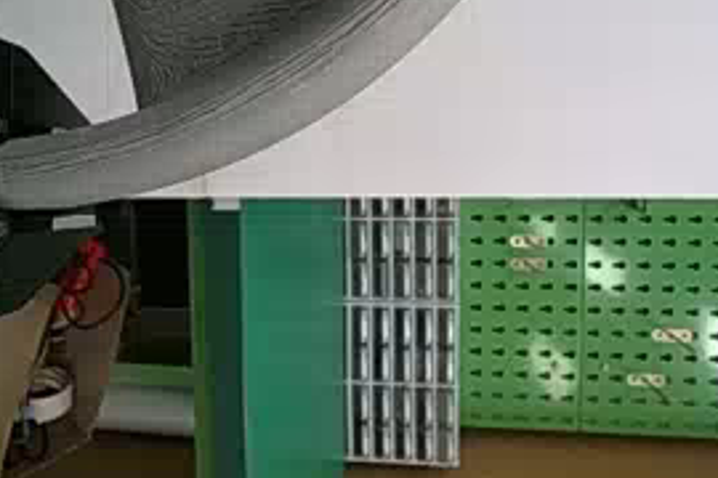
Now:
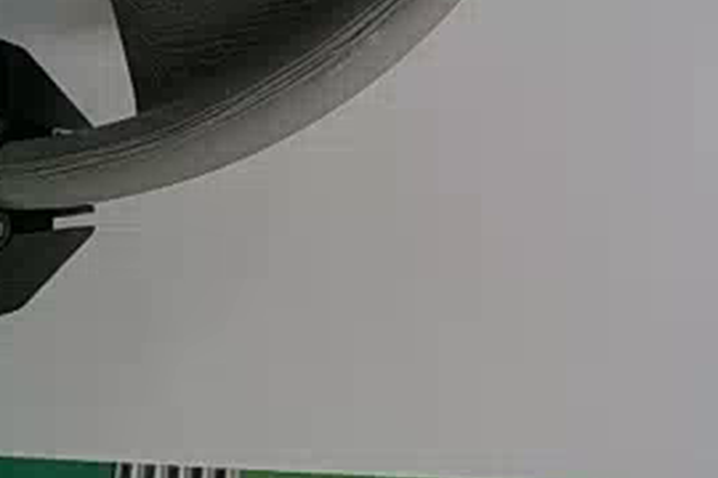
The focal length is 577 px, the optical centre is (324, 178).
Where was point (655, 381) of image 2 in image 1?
out of view
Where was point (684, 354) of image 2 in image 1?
out of view
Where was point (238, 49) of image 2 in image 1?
moved
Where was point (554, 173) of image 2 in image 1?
out of view
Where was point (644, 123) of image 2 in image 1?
out of view
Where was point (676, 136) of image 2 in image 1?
out of view
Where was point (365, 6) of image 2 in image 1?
moved
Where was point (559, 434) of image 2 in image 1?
out of view
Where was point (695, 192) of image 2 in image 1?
out of view
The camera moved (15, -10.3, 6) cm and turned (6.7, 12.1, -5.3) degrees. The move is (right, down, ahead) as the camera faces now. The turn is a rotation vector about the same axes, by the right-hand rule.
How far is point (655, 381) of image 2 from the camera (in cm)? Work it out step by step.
Same point in image 1: out of view, so can't triangulate
Estimated depth ≈ 36.2 cm
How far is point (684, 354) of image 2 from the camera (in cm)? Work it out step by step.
Same point in image 1: out of view, so can't triangulate
Estimated depth ≈ 36.4 cm
